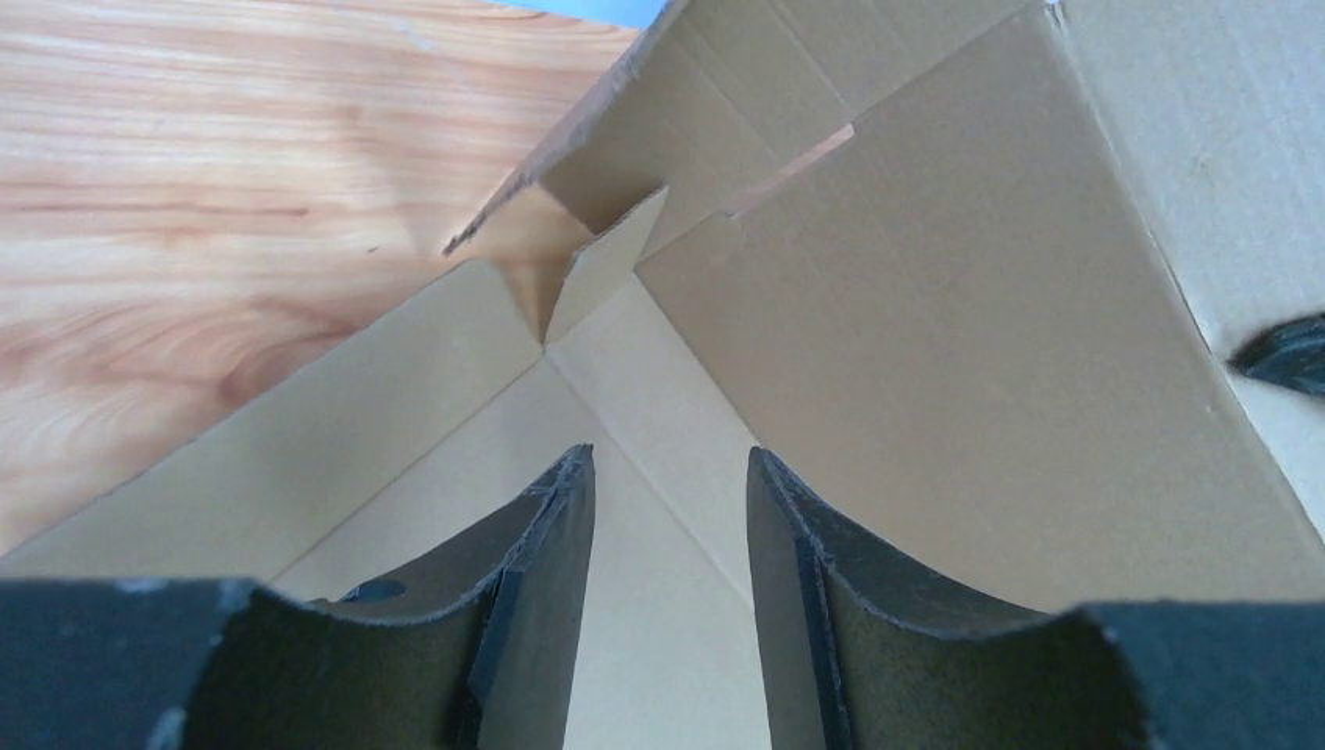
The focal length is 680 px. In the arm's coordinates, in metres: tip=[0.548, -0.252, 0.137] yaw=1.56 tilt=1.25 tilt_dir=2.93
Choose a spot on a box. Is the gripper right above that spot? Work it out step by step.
Box: at (941, 303)
Spot straight below the gripper: (495, 511)
Error right in the image ≈ 0.103 m
Error up in the image ≈ 0.063 m
Image right, in the arm's axes = (cos(yaw), sin(yaw)) = (cos(1.56), sin(1.56)) = (0.011, 1.000)
Image up, in the arm's axes = (-sin(yaw), cos(yaw)) = (-1.000, 0.011)
Move = error right × image right + error up × image up = 0.103 × (0.011, 1.000) + 0.063 × (-1.000, 0.011) = (-0.062, 0.104) m
Target = tip + move = (0.548, -0.252) + (-0.062, 0.104) = (0.486, -0.148) m
Distance to move = √((-0.062)² + 0.104²) = 0.121 m
Lined up (within 0.02 m)? 0.121 ≥ 0.02, so no
